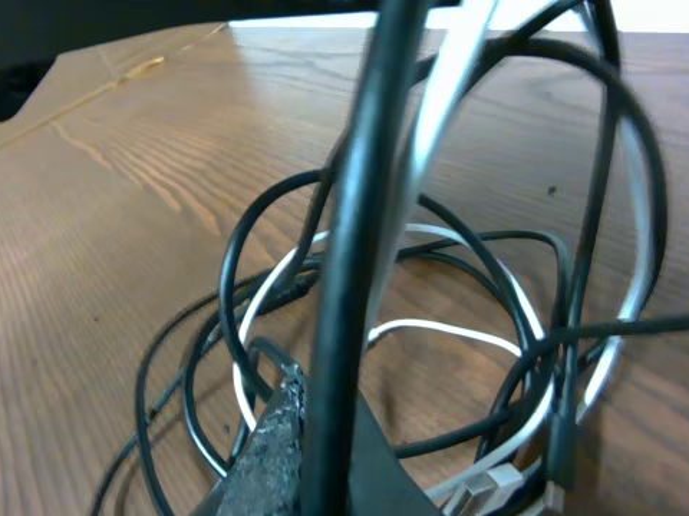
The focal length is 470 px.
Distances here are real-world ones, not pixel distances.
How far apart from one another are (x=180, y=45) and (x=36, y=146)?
0.299 meters

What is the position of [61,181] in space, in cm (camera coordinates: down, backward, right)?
(-8.1, -46.8, -30.0)

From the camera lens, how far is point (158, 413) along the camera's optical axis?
0.219 m

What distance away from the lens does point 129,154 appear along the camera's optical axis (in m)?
0.473

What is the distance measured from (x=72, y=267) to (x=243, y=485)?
336 mm

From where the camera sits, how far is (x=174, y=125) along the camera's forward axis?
0.498 metres

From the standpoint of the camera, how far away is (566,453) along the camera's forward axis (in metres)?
0.153

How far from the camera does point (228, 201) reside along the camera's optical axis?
0.347 metres

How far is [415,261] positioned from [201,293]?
0.128 meters

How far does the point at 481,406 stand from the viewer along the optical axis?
7.30 inches

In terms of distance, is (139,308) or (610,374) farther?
(139,308)

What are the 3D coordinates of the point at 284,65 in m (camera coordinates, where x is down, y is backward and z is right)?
(-0.228, -0.544, -0.071)

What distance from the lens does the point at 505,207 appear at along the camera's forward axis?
0.266 metres

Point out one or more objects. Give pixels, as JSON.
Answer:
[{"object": "black cord", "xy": [356, 273]}]

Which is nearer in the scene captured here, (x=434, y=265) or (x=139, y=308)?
(x=434, y=265)

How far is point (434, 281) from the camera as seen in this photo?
23.8cm

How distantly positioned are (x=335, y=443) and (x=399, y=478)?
0.010m

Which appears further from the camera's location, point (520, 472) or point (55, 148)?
point (55, 148)
